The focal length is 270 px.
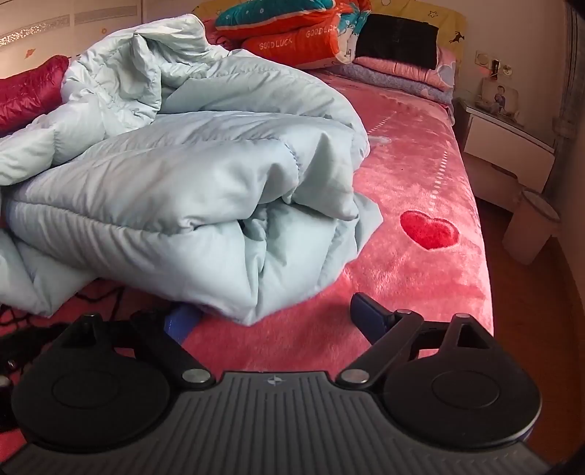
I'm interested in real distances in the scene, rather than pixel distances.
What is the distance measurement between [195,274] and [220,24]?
149.8cm

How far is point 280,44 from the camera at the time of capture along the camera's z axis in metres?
0.988

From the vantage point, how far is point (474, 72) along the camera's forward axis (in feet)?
3.402

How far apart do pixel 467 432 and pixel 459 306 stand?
0.131 metres

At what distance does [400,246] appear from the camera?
18.0 centimetres

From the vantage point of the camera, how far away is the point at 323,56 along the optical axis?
0.947m

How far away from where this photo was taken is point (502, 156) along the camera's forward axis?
2.986 ft

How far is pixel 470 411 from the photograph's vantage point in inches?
1.58

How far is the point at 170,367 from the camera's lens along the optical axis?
6.1 centimetres

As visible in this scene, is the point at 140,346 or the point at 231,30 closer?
the point at 140,346

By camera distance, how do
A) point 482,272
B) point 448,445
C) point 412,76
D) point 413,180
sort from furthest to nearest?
point 412,76 → point 413,180 → point 482,272 → point 448,445

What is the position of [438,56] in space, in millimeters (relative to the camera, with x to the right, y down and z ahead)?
(681, -816, 869)

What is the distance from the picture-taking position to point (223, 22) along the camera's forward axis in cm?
104.1

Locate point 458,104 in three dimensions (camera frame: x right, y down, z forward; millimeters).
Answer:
(862, -680, 1042)

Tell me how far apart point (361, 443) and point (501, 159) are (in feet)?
4.494

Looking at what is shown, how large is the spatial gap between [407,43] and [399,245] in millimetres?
1198

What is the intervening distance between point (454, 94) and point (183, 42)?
1.533m

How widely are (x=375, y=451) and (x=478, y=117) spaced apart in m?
1.316

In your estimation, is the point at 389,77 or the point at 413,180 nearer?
the point at 413,180

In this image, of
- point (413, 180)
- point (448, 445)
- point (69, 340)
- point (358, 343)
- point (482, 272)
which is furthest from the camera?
point (413, 180)

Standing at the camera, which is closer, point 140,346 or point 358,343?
point 140,346

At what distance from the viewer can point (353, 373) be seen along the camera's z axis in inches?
2.39

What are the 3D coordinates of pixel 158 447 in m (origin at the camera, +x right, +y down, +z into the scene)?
(-0.022, 0.037, 0.036)
